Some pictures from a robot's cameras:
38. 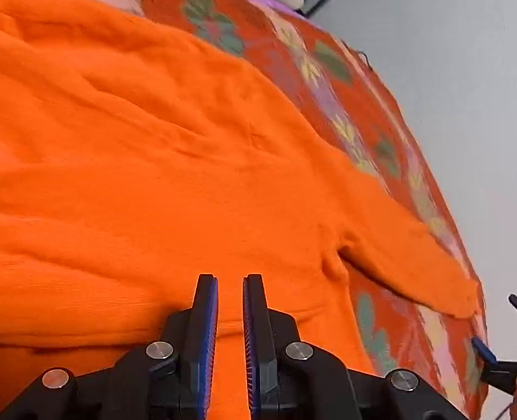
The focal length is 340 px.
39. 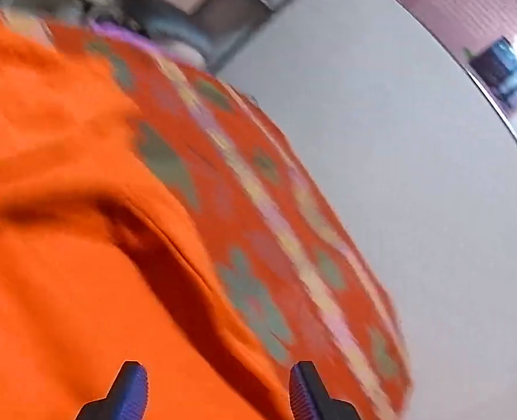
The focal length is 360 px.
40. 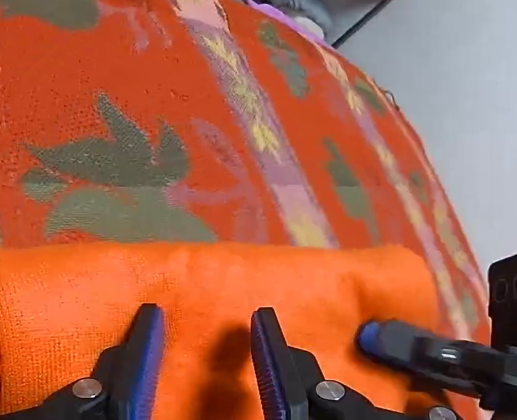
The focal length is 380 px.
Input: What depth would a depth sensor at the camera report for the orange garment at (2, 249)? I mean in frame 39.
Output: 16.6 cm
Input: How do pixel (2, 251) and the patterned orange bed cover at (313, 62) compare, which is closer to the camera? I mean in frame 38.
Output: Pixel (2, 251)
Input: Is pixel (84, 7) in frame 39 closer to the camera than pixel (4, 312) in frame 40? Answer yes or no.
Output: No
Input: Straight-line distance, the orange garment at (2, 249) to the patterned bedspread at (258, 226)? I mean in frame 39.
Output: 29.5 cm
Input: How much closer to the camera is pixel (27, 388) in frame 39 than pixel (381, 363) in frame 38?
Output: 12.7 cm
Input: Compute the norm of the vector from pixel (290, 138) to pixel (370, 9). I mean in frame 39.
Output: 59.8 cm
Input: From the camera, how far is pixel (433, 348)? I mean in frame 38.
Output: 33.7 cm
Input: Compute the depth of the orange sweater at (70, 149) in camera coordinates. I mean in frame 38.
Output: 14.6 cm
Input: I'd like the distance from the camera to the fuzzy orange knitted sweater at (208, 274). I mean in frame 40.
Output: 14.2 cm
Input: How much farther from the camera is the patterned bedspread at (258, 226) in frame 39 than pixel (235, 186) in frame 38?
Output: 21.8 cm
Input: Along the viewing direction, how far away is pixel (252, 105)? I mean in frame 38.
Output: 23.5 cm
